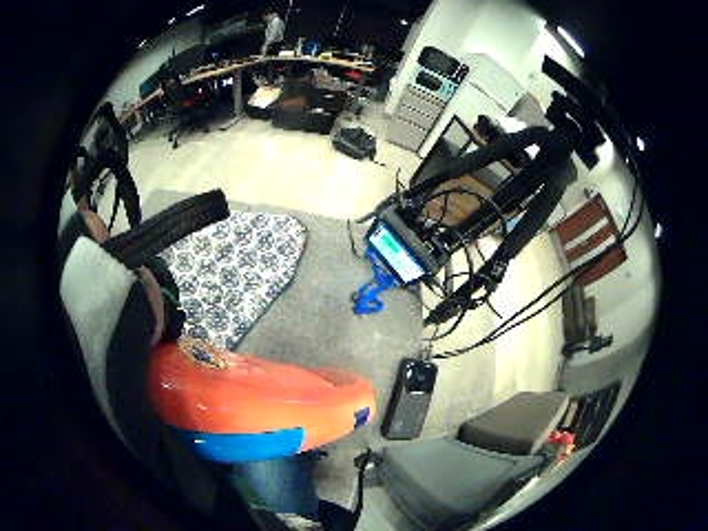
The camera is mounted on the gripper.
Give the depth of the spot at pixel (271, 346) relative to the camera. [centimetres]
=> 22.8 centimetres
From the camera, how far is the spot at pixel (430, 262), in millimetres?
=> 239 millimetres
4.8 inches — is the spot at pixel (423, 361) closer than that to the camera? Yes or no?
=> no
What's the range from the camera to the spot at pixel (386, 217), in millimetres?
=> 259 millimetres
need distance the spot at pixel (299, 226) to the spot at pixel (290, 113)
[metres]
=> 1.619 metres
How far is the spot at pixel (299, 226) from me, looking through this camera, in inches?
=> 11.8 inches
